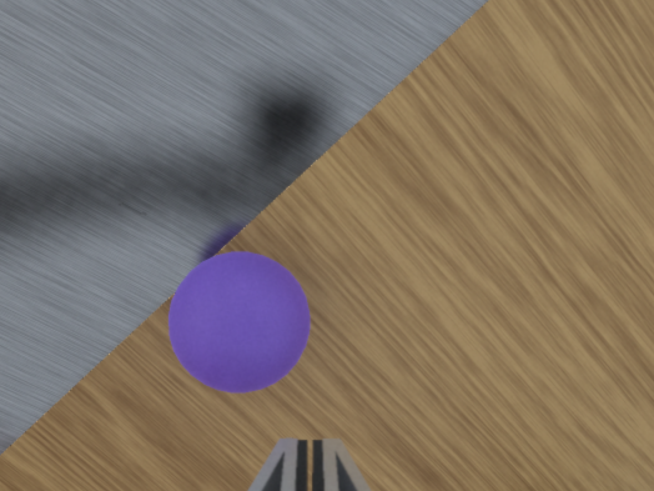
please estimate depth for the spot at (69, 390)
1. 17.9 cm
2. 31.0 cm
1
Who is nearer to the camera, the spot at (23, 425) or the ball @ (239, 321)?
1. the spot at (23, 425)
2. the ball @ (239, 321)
2
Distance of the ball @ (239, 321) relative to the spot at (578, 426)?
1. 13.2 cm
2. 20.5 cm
1
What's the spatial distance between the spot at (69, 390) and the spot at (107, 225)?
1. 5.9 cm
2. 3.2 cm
1
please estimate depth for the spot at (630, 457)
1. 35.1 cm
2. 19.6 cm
2
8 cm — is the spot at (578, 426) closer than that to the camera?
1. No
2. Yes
1
